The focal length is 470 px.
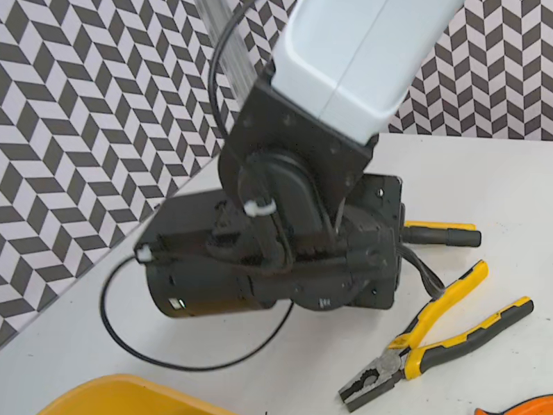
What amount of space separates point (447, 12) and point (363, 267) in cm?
14.3

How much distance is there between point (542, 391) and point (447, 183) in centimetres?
27.7

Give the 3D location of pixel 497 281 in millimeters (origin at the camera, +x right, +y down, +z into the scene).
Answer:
(208, 67, 408)

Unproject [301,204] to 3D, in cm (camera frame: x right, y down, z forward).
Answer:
(1.4, -0.1, 23.4)

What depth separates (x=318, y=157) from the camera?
8.92 inches

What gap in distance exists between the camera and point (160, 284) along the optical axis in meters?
0.315

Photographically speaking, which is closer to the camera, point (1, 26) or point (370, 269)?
point (370, 269)

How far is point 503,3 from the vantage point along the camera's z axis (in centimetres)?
52.7

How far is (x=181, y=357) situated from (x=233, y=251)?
0.242 metres

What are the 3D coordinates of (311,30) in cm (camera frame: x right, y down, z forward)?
(1.6, -7.0, 20.2)

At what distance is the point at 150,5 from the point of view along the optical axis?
0.695m

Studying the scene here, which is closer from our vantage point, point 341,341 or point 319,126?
point 319,126

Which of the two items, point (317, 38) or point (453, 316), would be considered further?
point (453, 316)

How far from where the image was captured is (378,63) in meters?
0.201

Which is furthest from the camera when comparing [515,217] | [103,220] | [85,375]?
[103,220]

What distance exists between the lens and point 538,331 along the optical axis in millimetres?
353

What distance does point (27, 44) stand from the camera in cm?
60.0

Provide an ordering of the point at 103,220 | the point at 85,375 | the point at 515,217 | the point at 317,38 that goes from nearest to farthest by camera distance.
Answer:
the point at 317,38 < the point at 515,217 < the point at 85,375 < the point at 103,220

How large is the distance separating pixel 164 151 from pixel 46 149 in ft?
0.478

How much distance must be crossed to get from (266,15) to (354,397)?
0.546 metres

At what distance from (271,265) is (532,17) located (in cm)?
47.0

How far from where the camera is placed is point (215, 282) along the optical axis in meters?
0.301

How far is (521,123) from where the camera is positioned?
60.2cm
